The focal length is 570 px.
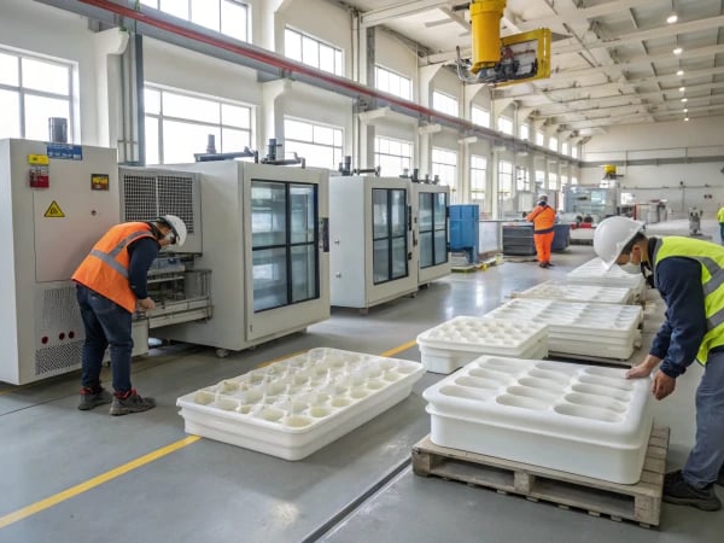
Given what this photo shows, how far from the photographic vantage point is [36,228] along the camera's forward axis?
4.51m

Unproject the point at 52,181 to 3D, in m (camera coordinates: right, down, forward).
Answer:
(-2.50, -0.72, 4.58)

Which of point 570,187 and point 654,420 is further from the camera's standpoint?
point 570,187

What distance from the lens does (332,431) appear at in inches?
149

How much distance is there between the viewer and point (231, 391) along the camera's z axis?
14.1ft

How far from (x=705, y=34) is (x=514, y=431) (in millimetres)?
21815

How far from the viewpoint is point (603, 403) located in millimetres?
3311

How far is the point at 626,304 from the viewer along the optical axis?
24.7ft

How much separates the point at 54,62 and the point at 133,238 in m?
6.26

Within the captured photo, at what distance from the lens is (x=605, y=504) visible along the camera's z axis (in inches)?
113

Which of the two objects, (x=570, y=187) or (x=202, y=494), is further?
(x=570, y=187)

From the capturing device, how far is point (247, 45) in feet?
34.2

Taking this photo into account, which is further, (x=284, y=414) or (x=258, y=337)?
(x=258, y=337)

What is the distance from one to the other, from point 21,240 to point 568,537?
14.0 ft

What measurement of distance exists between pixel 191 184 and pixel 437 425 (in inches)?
151

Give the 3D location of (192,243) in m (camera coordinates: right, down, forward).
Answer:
(-1.76, -0.29, 5.91)

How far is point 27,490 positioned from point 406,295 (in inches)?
284

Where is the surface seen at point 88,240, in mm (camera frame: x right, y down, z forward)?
(-2340, -263, 4869)

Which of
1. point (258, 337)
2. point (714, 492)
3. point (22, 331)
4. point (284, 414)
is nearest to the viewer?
point (714, 492)

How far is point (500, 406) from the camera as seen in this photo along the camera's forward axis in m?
3.08

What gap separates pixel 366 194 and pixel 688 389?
483 cm

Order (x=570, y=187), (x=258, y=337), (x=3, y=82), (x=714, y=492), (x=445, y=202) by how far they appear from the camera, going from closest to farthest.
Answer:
(x=714, y=492) < (x=258, y=337) < (x=3, y=82) < (x=445, y=202) < (x=570, y=187)

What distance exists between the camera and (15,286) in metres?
4.41
